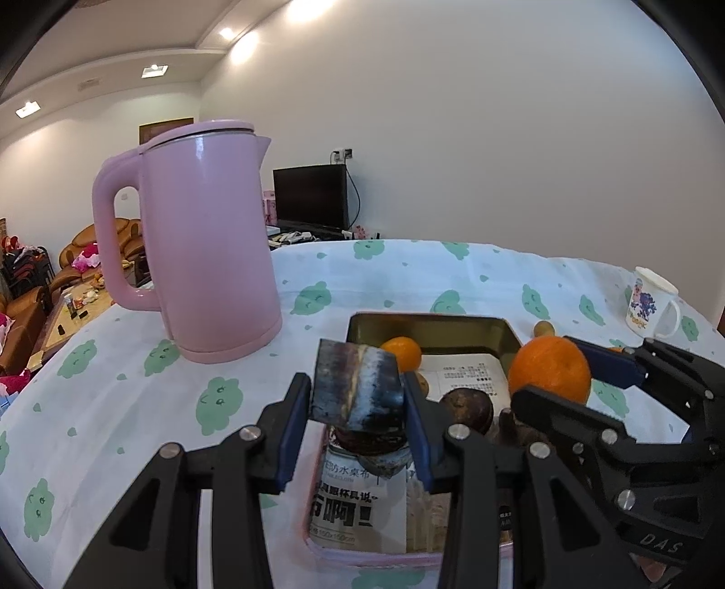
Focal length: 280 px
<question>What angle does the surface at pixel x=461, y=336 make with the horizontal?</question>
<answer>89°</answer>
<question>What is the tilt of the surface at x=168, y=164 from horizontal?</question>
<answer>90°</answer>
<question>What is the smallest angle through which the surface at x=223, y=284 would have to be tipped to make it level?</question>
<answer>85°</answer>
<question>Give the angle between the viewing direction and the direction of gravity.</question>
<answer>64°</answer>
